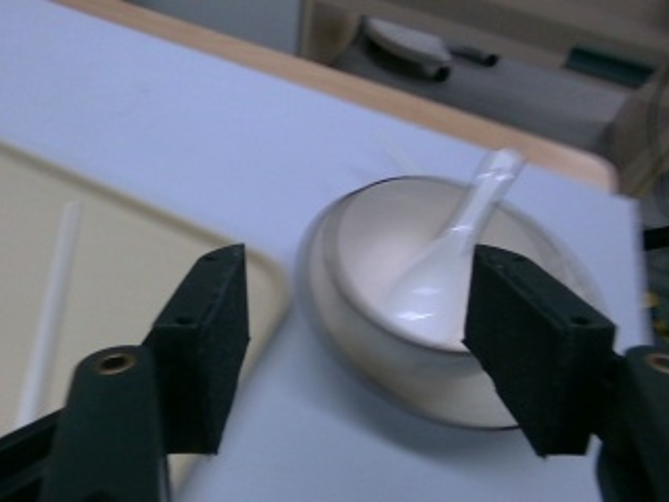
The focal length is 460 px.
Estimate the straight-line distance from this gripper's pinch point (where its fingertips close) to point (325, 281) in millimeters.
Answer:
145

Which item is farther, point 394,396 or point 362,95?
point 362,95

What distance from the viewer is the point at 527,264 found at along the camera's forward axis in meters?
0.09

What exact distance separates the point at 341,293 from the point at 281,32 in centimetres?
142.7

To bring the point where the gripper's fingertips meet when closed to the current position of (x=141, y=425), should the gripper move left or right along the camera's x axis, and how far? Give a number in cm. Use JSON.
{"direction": "left", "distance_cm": 2.8}

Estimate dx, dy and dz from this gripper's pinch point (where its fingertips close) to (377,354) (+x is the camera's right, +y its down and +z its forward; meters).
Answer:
(0.015, 0.042, 0.101)

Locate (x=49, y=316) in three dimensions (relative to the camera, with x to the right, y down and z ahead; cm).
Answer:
(-15.7, 3.6, 24.4)

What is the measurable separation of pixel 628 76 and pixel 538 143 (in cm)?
96.0

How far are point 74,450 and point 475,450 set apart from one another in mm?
223

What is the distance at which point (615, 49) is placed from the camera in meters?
1.17

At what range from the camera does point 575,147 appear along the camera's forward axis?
1590 millimetres

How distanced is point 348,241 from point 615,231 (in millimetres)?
260

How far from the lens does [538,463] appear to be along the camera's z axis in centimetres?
23.3

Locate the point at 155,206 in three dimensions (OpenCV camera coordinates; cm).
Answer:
(-11.9, -3.0, 29.9)

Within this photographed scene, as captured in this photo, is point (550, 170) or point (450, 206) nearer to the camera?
point (450, 206)

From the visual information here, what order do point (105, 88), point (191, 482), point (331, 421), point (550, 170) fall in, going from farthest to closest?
point (550, 170)
point (105, 88)
point (331, 421)
point (191, 482)

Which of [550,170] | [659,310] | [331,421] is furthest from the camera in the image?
[659,310]

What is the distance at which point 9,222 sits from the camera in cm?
28.3

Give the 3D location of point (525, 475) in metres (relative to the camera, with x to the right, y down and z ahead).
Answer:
(0.095, 0.112, 0.228)

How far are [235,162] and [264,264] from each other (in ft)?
0.38

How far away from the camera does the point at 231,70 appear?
0.46 m

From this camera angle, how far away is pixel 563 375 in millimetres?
71

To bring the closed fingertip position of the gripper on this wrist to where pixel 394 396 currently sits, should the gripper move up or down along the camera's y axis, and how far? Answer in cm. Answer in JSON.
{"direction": "down", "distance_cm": 6.3}

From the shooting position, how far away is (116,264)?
27.4 centimetres

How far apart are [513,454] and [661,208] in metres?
1.52

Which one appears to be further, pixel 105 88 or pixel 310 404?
pixel 105 88

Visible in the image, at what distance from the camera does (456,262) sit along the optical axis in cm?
25.5
